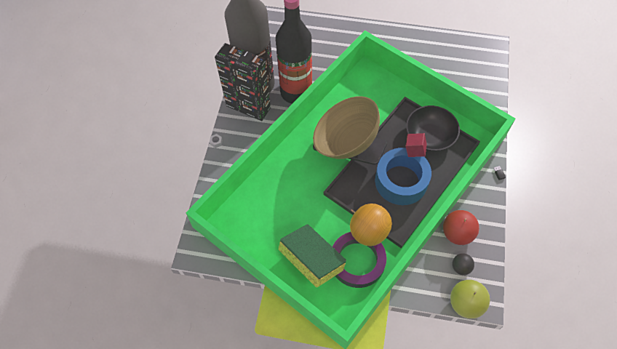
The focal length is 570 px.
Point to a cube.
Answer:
[416, 145]

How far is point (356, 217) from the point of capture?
1.102 meters

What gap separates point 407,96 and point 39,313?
126.6 centimetres

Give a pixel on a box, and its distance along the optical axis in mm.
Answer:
(244, 81), 1211 mm

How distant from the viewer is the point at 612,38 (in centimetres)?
220.9

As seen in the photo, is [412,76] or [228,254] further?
[412,76]

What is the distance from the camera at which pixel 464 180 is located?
1161mm

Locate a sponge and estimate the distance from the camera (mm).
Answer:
(312, 255), 1095 mm

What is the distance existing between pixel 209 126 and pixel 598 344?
1.419 meters

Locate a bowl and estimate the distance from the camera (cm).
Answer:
(347, 128), 125.0 cm

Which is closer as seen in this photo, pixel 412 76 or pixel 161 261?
pixel 412 76

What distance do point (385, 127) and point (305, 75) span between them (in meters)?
0.219

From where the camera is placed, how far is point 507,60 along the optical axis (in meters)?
1.399

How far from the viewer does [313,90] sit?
1.271m

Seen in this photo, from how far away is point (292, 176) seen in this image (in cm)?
125.2

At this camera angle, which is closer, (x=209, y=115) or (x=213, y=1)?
(x=209, y=115)

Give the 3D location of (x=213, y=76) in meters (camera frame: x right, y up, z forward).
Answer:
(-0.355, 0.366, 2.146)

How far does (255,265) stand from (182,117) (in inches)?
43.58

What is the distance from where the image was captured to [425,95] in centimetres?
134.9

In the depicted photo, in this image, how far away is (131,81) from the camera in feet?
7.025

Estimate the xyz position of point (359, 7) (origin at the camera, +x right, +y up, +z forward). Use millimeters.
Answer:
(203, 669, 2300)
